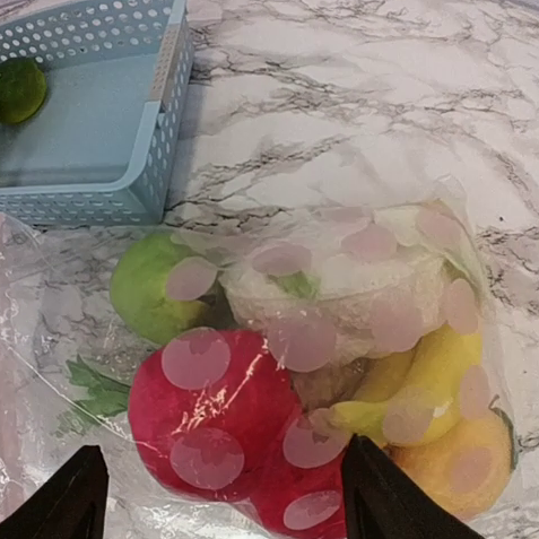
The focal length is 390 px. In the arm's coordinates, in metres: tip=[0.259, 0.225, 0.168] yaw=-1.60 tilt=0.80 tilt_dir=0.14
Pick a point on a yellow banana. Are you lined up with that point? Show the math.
Yellow banana: at (428, 377)
Going straight down, the gripper lands at: (240, 444)
Error right in the picture ≈ 0.080 m
Error up in the picture ≈ 0.019 m
Picture right, in the arm's axes = (cos(yaw), sin(yaw)) = (cos(-1.60), sin(-1.60)) = (-0.029, -1.000)
Picture up, in the arm's axes = (-sin(yaw), cos(yaw)) = (1.000, -0.029)
Move = error right × picture right + error up × picture up = 0.080 × (-0.029, -1.000) + 0.019 × (1.000, -0.029) = (0.017, -0.081) m
Goal = tip + move = (0.259, 0.225) + (0.017, -0.081) = (0.276, 0.144) m
Length of the move = √(0.017² + (-0.081)²) = 0.083 m
Lined up (within 0.02 m)? 0.083 ≥ 0.02, so no
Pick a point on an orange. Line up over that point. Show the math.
Orange: at (451, 462)
Going straight down, the gripper lands at: (240, 444)
Error right in the picture ≈ 0.098 m
Error up in the picture ≈ -0.024 m
Picture right, in the arm's axes = (cos(yaw), sin(yaw)) = (cos(-1.60), sin(-1.60)) = (-0.029, -1.000)
Picture up, in the arm's axes = (-sin(yaw), cos(yaw)) = (1.000, -0.029)
Move = error right × picture right + error up × picture up = 0.098 × (-0.029, -1.000) + (-0.024) × (1.000, -0.029) = (-0.027, -0.097) m
Goal = tip + move = (0.259, 0.225) + (-0.027, -0.097) = (0.232, 0.128) m
Length of the move = √((-0.027)² + (-0.097)²) = 0.101 m
Already lined up (within 0.02 m)? 0.101 ≥ 0.02, so no
